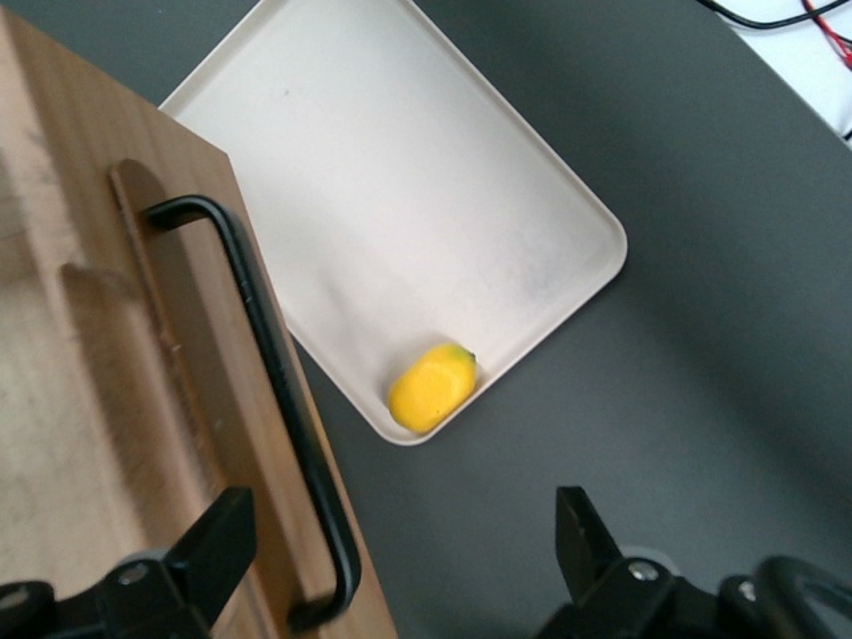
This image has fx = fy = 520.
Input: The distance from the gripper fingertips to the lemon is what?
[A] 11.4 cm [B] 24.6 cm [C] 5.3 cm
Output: [B] 24.6 cm
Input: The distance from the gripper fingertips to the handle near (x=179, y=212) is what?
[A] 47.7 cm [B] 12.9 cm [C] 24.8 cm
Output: [B] 12.9 cm
